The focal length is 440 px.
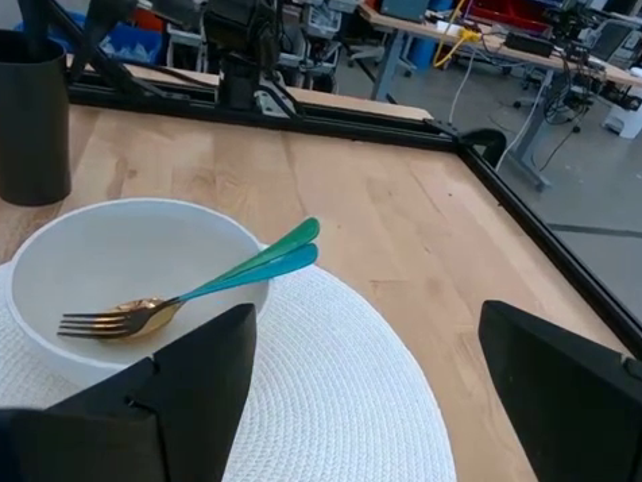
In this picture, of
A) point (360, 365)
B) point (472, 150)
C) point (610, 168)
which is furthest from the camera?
point (610, 168)

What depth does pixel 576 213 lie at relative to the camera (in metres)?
2.652

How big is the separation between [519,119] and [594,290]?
12.070ft

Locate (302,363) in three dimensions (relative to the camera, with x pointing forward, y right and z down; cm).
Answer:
(32.3, -1.4, 9.1)

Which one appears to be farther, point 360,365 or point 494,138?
point 494,138

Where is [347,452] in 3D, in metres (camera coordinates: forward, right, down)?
(0.276, 0.017, 0.135)

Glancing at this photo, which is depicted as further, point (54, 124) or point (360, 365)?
point (54, 124)

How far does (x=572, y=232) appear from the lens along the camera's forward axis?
8.022ft

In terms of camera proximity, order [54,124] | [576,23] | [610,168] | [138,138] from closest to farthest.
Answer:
[54,124] < [138,138] < [576,23] < [610,168]

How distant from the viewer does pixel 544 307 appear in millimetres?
447

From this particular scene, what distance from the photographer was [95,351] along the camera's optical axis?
279 mm

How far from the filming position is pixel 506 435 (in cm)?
31.5

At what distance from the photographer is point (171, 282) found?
344 millimetres

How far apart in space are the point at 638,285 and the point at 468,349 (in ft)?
7.606

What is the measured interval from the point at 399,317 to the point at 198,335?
0.320m

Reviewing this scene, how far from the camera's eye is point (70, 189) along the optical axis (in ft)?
1.372

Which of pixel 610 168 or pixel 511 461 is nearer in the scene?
pixel 511 461

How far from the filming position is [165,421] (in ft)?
0.197

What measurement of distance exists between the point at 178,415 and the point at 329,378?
0.265m

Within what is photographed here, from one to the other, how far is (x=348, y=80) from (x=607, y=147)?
2447 millimetres

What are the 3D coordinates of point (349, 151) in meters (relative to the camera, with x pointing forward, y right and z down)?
(0.632, 0.042, -0.129)

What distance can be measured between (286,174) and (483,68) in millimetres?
5112

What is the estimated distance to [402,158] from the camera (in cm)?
65.8
